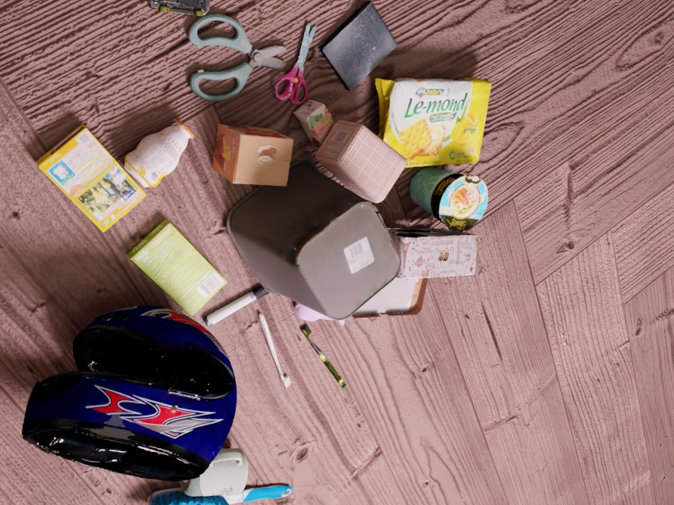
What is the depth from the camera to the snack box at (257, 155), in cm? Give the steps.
Opposite edges: (213, 152), (291, 160)
Actual size across the view ~ 12.4 cm
Size in the image = sqrt((291 - 213)**2 + (160 - 152)**2) = 78 px
Focal length ~ 700 px
Depth = focal length * actual size / size in the image = 700 * 12.4 / 78 = 111.3 cm
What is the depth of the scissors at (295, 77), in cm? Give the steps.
Opposite edges: (308, 23), (297, 105)
Actual size across the view ~ 13.4 cm
Size in the image = sqrt((308 - 297)**2 + (105 - 23)**2) = 83 px
Depth = focal length * actual size / size in the image = 700 * 13.4 / 83 = 113.0 cm
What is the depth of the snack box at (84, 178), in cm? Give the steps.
Opposite edges: (59, 142), (125, 215)
Actual size across the view ~ 14.4 cm
Size in the image = sqrt((125 - 59)**2 + (215 - 142)**2) = 98 px
Depth = focal length * actual size / size in the image = 700 * 14.4 / 98 = 102.9 cm
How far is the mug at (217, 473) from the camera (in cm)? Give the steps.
Opposite edges: (183, 484), (246, 484)
Actual size across the view ~ 11.4 cm
Size in the image = 246 - 183 = 63 px
Depth = focal length * actual size / size in the image = 700 * 11.4 / 63 = 126.7 cm
